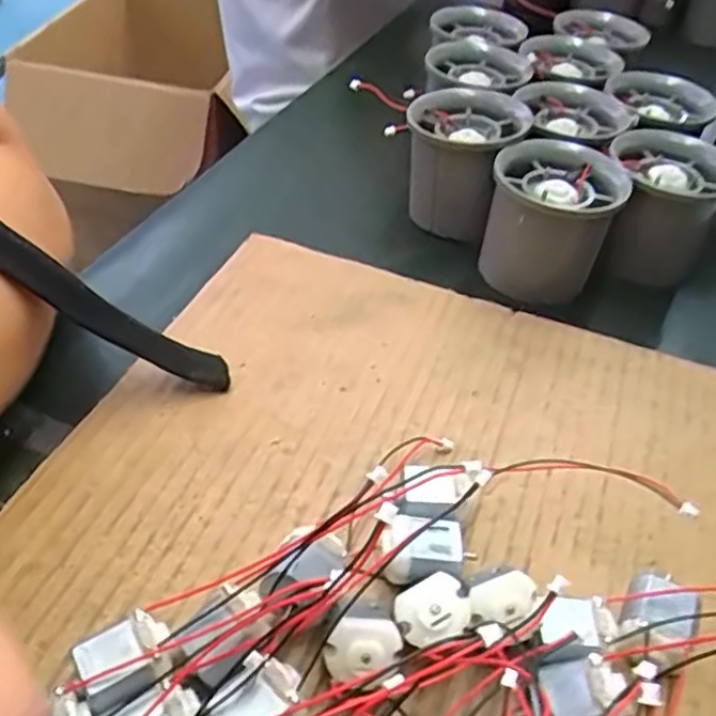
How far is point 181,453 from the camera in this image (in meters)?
0.239

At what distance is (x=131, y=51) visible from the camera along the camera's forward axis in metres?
1.485

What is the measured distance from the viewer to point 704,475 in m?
0.252

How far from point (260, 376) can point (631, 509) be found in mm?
139

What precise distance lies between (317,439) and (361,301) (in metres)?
0.080

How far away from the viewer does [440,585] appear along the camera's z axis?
0.184 meters

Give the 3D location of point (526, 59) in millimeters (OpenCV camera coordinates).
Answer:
(89, -157, 374)

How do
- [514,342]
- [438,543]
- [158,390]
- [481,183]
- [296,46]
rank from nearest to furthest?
[438,543] < [158,390] < [514,342] < [481,183] < [296,46]

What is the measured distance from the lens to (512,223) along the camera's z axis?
293 mm

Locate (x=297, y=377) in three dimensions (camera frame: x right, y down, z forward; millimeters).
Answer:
(-23, 8, 271)

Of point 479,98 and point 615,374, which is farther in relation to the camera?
point 479,98

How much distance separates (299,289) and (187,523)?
0.407 ft

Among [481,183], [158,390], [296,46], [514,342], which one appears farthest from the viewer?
[296,46]

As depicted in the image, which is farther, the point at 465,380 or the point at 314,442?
the point at 465,380

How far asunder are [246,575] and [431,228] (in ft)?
0.693

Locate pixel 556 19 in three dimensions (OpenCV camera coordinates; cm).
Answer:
(12.2, -20.8, 43.6)

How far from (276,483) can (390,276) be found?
4.79 inches

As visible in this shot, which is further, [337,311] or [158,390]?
[337,311]

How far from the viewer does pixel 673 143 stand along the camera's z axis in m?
0.329

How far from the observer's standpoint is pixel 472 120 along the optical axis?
0.340m

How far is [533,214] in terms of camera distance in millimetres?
283

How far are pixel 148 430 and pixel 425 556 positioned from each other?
106mm

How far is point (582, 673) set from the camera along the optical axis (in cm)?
17.7
